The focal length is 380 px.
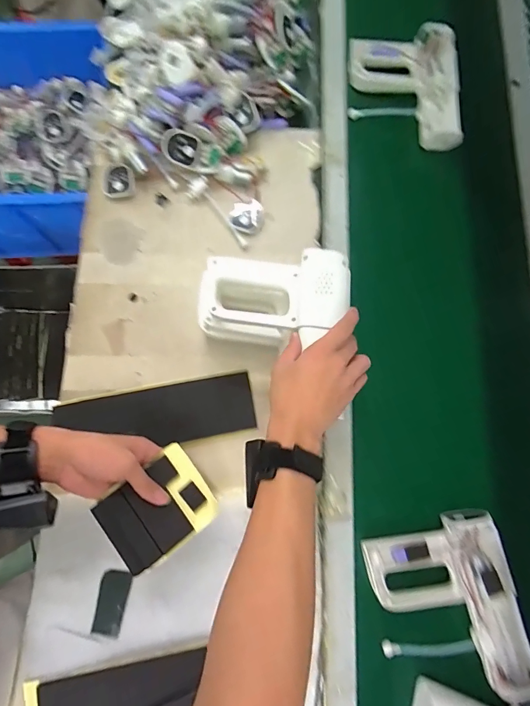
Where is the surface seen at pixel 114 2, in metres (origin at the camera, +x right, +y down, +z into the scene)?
(-0.274, -0.638, 0.689)

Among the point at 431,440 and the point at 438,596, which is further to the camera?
the point at 431,440

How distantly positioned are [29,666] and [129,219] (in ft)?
2.201

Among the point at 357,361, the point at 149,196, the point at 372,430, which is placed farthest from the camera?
the point at 372,430

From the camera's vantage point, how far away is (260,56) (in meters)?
0.631

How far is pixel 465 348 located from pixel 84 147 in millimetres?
852

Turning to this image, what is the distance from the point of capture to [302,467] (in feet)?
1.170

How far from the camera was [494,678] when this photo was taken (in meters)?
0.495

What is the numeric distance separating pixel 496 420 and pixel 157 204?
2.332ft

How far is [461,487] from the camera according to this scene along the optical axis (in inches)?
26.85

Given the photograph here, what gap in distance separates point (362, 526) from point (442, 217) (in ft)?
1.860

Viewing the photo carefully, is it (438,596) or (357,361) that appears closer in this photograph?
(357,361)

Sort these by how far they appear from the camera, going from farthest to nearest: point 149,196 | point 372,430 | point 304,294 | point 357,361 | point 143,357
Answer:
point 372,430 > point 149,196 > point 143,357 > point 304,294 > point 357,361

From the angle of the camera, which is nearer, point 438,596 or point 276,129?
point 438,596

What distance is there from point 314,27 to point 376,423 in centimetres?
81.3

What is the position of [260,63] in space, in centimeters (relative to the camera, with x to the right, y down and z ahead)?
(-0.7, -48.6, 63.5)

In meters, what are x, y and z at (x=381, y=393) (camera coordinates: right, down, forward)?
(0.227, 0.079, 0.738)

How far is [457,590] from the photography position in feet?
1.692

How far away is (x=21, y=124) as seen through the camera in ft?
2.565

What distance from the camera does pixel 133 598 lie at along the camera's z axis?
21.04 inches

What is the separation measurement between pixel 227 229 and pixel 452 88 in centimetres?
46.4

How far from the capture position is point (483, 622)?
0.509 m

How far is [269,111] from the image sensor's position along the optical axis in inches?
25.96
